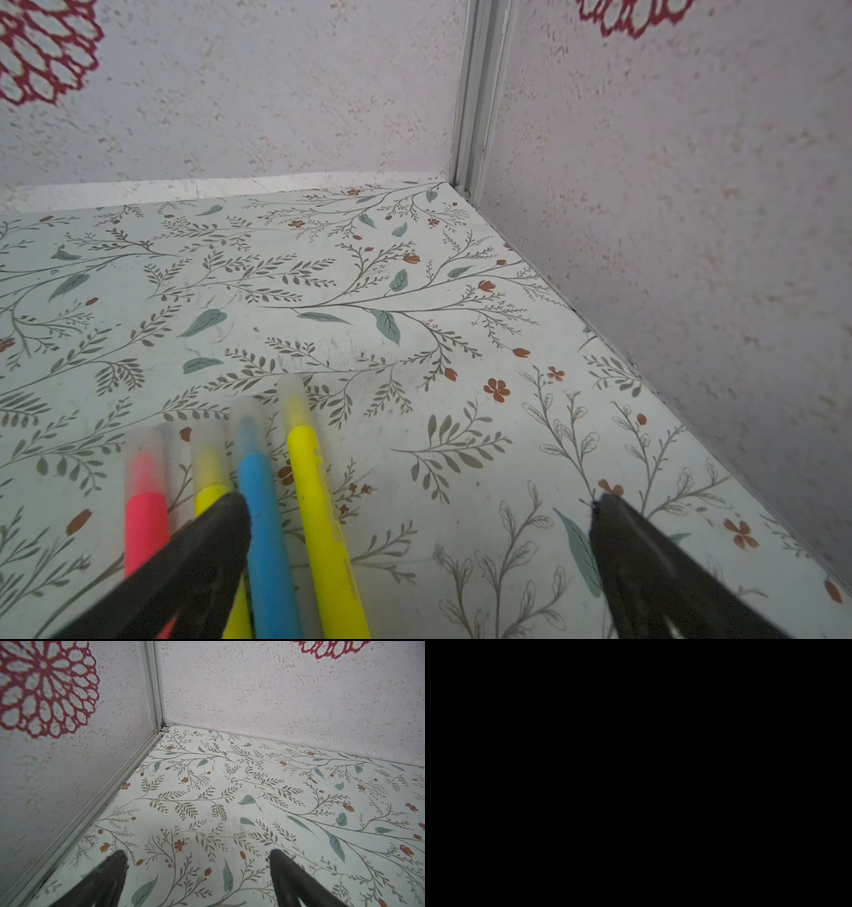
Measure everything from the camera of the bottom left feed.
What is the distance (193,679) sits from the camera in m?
0.394

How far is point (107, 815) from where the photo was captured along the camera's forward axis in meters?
0.227

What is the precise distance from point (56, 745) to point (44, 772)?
0.040 meters

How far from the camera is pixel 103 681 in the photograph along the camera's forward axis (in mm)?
281

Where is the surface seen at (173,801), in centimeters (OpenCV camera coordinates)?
(-4.5, 4.6, 25.0)

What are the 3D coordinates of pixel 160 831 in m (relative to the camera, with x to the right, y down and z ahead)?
(-0.057, 0.079, 0.214)

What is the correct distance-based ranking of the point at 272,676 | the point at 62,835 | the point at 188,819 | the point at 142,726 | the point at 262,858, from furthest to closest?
the point at 142,726 > the point at 272,676 > the point at 62,835 > the point at 188,819 > the point at 262,858

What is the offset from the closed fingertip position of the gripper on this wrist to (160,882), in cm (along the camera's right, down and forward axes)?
(-4.4, 6.8, 7.8)

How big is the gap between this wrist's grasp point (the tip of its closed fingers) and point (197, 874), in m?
0.106

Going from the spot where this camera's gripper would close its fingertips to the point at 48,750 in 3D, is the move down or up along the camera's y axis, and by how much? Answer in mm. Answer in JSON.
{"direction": "up", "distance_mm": 82}

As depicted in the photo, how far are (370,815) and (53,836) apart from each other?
0.521 m

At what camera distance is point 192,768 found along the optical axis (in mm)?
309

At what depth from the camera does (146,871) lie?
17.9 centimetres

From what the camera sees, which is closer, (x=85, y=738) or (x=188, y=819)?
(x=188, y=819)

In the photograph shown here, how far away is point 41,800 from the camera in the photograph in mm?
219

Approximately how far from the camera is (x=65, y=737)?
0.768 feet

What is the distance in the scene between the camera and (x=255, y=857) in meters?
0.194

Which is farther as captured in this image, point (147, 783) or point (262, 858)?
point (147, 783)

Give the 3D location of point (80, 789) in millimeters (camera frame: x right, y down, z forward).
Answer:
(-221, 30, 276)

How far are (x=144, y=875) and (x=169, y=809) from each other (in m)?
0.088

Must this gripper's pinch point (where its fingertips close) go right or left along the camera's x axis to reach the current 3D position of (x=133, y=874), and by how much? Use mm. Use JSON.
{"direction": "left", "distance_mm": 78}

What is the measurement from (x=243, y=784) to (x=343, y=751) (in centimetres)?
33.5

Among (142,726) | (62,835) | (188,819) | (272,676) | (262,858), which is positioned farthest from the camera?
(142,726)

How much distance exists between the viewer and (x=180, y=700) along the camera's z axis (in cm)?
43.5

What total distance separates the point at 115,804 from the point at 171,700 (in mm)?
323

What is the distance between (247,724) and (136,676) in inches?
12.36

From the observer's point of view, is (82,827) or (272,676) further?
(272,676)
